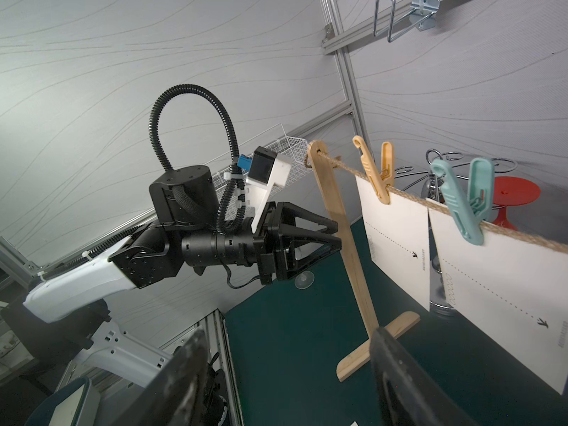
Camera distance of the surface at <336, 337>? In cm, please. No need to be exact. 61
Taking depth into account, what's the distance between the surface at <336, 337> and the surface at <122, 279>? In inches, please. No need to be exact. 20
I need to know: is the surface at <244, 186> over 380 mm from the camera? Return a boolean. false
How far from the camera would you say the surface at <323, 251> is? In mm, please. 302
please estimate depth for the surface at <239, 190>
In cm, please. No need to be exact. 29
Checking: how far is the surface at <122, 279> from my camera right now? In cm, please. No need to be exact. 32
